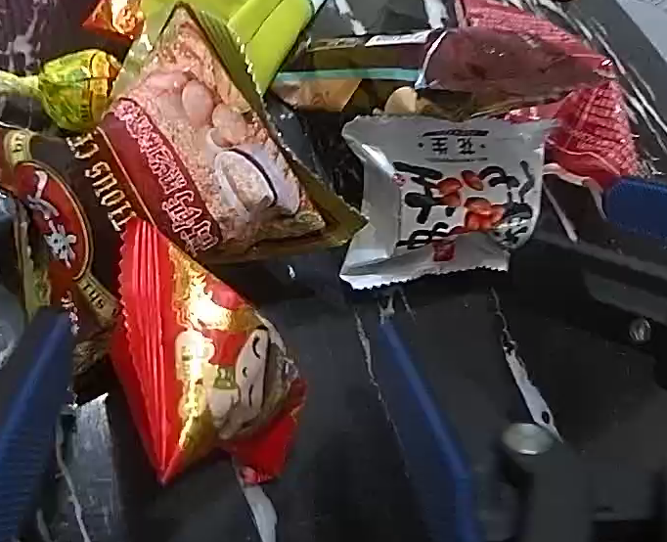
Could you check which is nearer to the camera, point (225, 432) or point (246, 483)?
Point (225, 432).
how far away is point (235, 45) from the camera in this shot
14.9 centimeters.
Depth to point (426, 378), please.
9.9 centimeters.
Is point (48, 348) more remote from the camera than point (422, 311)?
No.
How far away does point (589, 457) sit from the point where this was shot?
18.6 centimeters.
